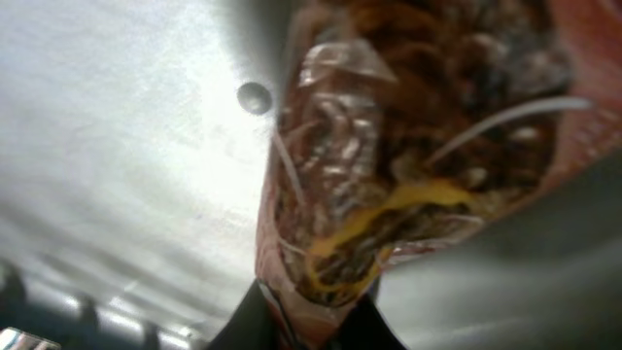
For my depth test, please say which of the surface at x=202, y=29 and the surface at x=178, y=169 is the farther object.
=> The surface at x=178, y=169.
For my depth test, please say which of the surface at x=90, y=137 and the surface at x=161, y=272 is the farther object.
=> The surface at x=161, y=272.
Need depth of the surface at x=23, y=127 from the camera. Use millimeters.
=> 75 mm.
Quick one: depth of the surface at x=66, y=134, in millimeters?
=> 74 mm.
